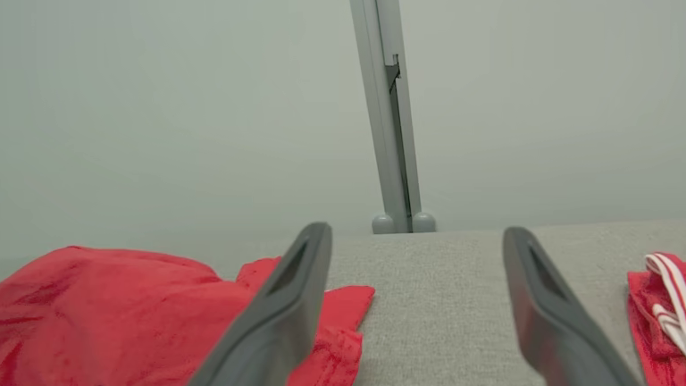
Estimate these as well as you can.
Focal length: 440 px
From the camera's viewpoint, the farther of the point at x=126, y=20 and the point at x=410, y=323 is the point at x=126, y=20.
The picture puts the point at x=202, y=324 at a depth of 23 cm.
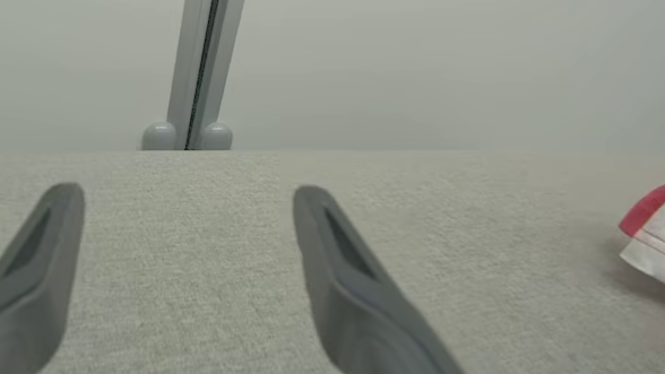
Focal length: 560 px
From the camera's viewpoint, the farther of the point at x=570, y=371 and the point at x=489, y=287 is the point at x=489, y=287.
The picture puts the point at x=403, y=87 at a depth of 75 cm.
